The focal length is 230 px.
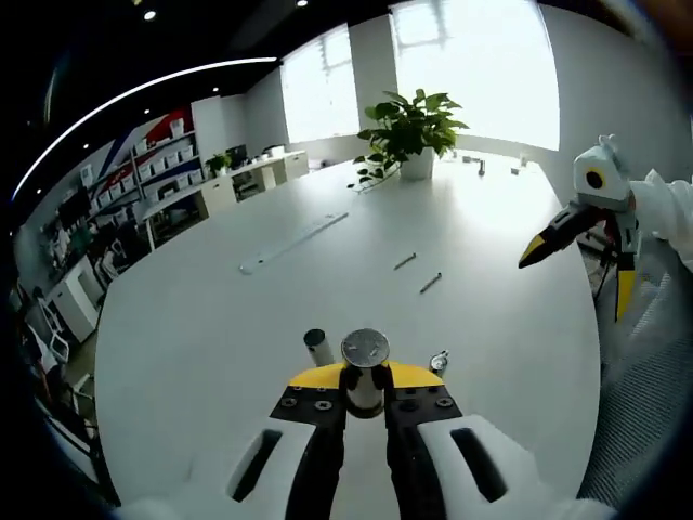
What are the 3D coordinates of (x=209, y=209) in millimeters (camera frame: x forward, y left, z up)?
(2251, 1806, 659)

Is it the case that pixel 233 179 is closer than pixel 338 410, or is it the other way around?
pixel 338 410

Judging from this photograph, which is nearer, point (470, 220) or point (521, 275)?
point (521, 275)

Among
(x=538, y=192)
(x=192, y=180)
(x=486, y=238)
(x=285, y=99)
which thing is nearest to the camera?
(x=486, y=238)

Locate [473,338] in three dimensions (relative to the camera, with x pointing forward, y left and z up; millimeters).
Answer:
(234, -130, -85)

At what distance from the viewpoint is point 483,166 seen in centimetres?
87.2

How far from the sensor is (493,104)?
158.5cm

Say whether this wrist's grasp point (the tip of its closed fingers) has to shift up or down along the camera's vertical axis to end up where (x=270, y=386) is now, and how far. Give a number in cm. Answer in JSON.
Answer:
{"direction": "down", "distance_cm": 7.3}

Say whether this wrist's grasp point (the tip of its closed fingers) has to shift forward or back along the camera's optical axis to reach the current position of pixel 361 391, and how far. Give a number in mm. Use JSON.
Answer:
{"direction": "back", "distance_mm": 20}

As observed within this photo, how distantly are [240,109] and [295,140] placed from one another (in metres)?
2.16

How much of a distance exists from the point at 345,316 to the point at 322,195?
22.29 inches

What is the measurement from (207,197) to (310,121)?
2147 millimetres

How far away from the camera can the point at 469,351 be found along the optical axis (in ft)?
0.72

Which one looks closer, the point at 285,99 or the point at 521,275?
the point at 521,275

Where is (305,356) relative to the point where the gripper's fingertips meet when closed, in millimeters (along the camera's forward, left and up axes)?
(127, 66, -46)

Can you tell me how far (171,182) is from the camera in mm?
3280

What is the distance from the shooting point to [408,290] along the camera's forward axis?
318 mm

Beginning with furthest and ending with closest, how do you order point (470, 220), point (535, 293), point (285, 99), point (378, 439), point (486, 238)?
point (285, 99) → point (470, 220) → point (486, 238) → point (535, 293) → point (378, 439)

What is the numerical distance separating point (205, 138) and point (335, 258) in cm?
539.6

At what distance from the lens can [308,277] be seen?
1.209 feet

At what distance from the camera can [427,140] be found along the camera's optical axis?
683 millimetres

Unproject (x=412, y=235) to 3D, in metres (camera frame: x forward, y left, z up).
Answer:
(0.448, -0.101, 0.058)

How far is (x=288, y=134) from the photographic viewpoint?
3.68 meters

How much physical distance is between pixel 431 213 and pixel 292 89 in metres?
4.15

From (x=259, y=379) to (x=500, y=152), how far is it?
250.6cm

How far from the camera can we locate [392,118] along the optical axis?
72.2cm

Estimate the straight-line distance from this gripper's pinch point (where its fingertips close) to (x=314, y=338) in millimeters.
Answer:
82
